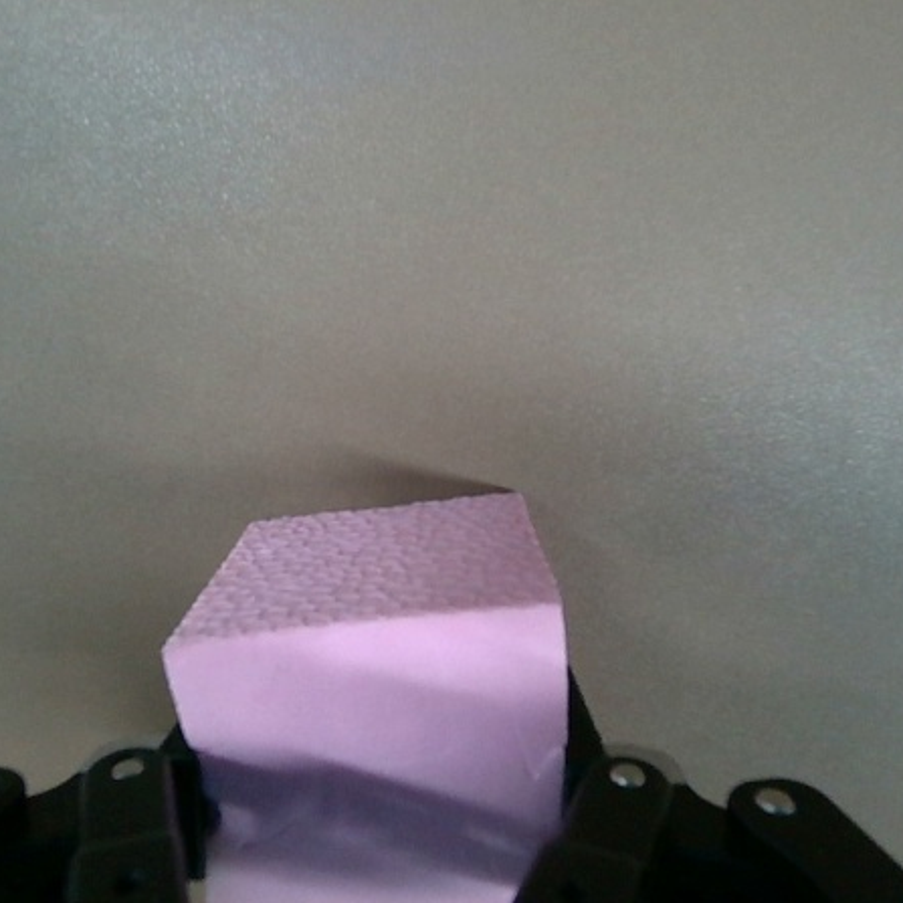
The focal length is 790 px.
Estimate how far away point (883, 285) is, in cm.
16.5
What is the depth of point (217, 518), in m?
0.17
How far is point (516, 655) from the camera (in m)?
0.11
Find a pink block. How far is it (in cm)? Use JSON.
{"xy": [366, 665], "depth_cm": 11.3}
